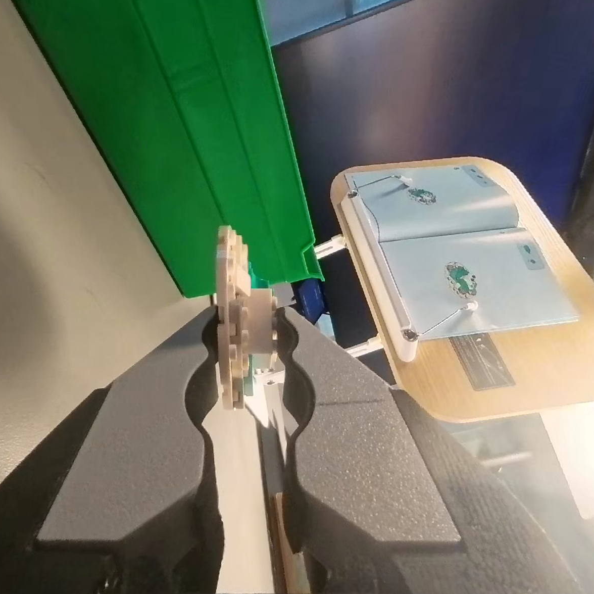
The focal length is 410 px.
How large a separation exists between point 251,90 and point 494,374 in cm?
31.5

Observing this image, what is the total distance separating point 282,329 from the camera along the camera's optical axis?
0.126 m

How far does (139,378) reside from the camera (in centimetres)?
9.3

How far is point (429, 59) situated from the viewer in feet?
4.314

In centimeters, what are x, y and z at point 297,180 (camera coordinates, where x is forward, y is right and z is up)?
(24.5, -0.2, 6.3)

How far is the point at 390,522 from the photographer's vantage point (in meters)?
0.064

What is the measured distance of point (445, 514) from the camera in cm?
6.6

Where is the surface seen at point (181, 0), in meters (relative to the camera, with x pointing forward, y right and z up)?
(0.189, -0.053, 0.125)

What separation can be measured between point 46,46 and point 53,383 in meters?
0.164

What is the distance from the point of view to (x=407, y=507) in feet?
0.220

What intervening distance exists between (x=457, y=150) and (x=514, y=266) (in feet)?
3.814

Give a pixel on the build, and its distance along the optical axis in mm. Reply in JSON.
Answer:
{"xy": [235, 323], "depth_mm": 119}

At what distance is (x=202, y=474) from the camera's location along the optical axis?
6.9cm

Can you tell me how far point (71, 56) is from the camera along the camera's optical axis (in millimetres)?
197

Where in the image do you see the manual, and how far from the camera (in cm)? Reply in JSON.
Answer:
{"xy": [465, 260], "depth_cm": 46.1}
